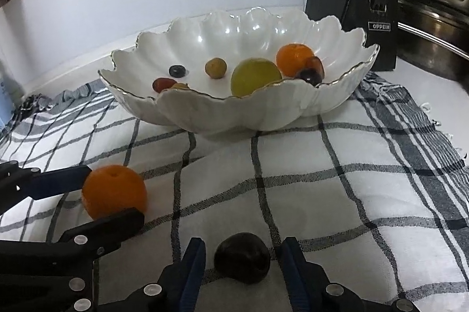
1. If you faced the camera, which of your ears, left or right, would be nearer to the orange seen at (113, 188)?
right
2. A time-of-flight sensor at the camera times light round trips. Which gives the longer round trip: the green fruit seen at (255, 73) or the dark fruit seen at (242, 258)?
the green fruit
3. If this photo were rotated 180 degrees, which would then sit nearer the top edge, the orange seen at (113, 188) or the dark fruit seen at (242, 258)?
the dark fruit
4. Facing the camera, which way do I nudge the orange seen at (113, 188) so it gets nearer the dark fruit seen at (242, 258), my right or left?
left
